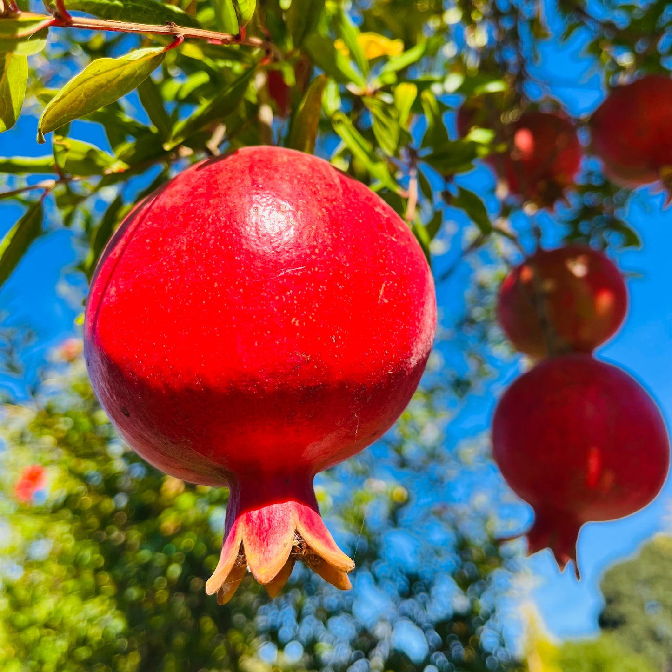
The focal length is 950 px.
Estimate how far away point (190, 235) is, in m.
0.258
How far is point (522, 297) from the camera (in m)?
0.539
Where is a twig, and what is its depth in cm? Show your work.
Pixel: (143, 29)
Edges: (16, 33), (275, 48)
Apparent size = √((275 − 16)² + (48 − 33)²) = 259 px
Real size ≈ 6.6 cm
Distance from the camera = focal length × real size ÷ apparent size = 950 × 6.6 ÷ 259 = 24.2 cm
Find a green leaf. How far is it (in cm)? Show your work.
Pixel: (98, 87)
Edges: (37, 123), (164, 48)
Apparent size = √((164 − 37)² + (123 − 48)²) = 147 px
Real size ≈ 3.9 cm
Distance from the camera = focal length × real size ÷ apparent size = 950 × 3.9 ÷ 147 = 25.2 cm
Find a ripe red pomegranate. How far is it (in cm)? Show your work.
Pixel: (259, 341)
Edges: (262, 146), (269, 593)
Apparent size = √((269 − 262)² + (593 − 146)²) = 447 px
Real size ≈ 12.4 cm
Distance from the camera = focal length × real size ÷ apparent size = 950 × 12.4 ÷ 447 = 26.4 cm
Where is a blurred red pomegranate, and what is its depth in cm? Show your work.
Pixel: (562, 301)
Edges: (498, 320), (623, 283)
Apparent size = √((623 − 498)² + (320 − 283)²) = 130 px
Real size ≈ 7.1 cm
Distance from the camera = focal length × real size ÷ apparent size = 950 × 7.1 ÷ 130 = 51.9 cm
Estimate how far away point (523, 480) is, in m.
0.412
